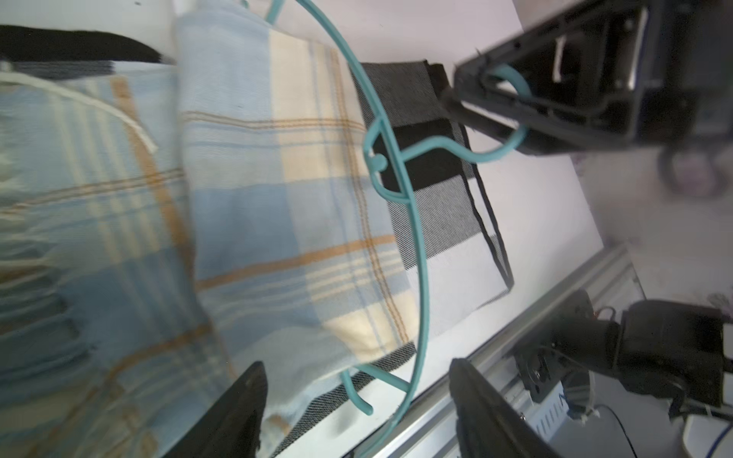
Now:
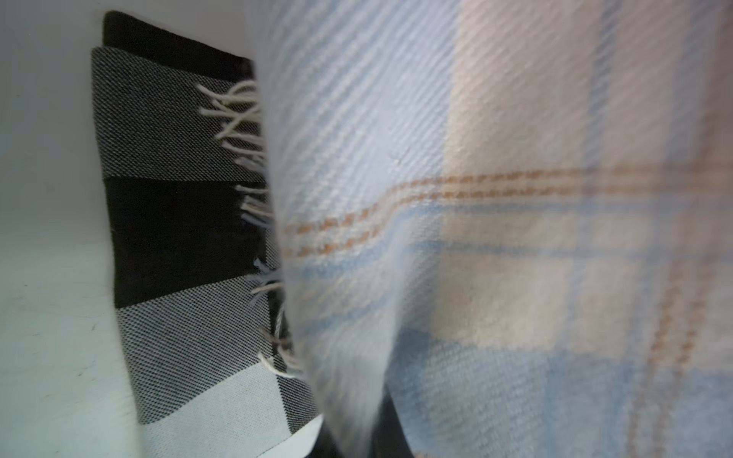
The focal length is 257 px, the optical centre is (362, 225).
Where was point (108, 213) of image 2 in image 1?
out of view
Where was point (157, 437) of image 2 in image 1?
out of view
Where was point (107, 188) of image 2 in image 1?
out of view
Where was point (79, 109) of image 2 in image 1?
out of view
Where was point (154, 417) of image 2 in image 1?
out of view
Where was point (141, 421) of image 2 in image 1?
out of view
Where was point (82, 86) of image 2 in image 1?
out of view
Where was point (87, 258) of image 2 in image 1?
out of view
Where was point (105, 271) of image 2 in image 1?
out of view
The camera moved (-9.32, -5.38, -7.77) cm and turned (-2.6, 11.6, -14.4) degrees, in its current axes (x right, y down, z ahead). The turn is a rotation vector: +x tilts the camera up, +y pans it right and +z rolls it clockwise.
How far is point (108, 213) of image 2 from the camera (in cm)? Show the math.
Match in image 1: out of view, so can't triangulate
Depth ~ 16.2 cm
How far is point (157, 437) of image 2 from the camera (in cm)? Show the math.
Match in image 1: out of view, so can't triangulate
Depth ~ 18.2 cm
